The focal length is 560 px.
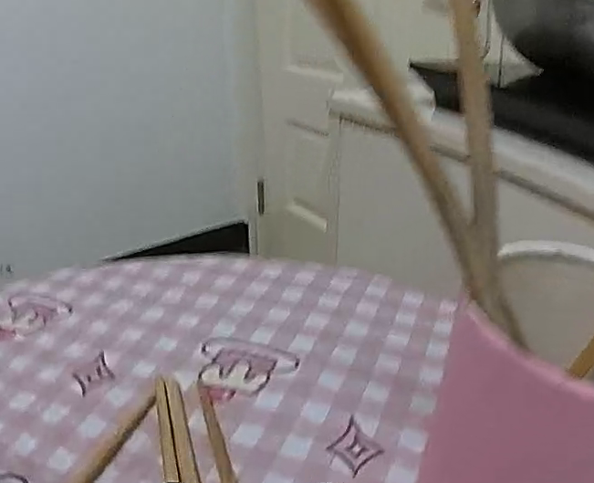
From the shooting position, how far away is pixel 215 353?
0.295 m

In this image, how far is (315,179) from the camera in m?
1.520

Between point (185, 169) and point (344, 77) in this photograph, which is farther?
point (185, 169)

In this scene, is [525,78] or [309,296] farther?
[525,78]

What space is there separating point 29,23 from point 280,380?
1379 millimetres

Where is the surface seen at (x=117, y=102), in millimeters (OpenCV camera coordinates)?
(-489, -405, 1504)

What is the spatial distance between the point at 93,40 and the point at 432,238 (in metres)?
1.232

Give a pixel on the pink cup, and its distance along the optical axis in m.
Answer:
[546, 468], 0.127 m

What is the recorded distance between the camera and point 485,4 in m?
0.916

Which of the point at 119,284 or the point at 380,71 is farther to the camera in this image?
the point at 119,284

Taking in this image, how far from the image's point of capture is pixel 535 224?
0.418 m

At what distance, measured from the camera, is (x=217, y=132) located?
5.622 ft

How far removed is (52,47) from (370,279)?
131.2 cm

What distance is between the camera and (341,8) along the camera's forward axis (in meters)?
0.130

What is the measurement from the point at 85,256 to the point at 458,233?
161.4 centimetres

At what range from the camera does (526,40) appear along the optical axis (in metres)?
0.524

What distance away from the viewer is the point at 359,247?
0.613 meters

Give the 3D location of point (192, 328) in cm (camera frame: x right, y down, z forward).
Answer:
(-6.0, 4.9, 31.8)
